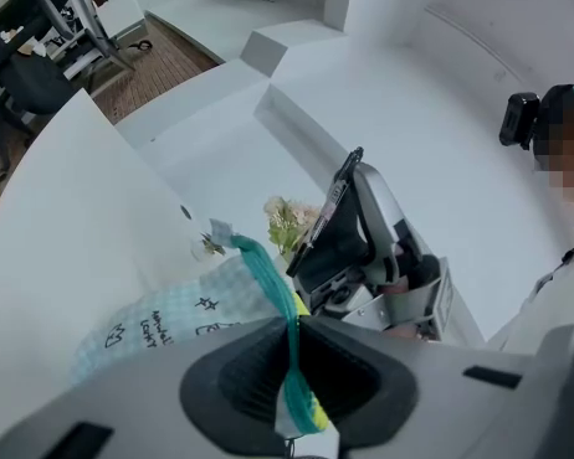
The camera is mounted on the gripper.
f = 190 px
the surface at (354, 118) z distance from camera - 83.6 cm.
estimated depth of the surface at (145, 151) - 82.3 cm.
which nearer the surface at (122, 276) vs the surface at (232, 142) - The surface at (122, 276).
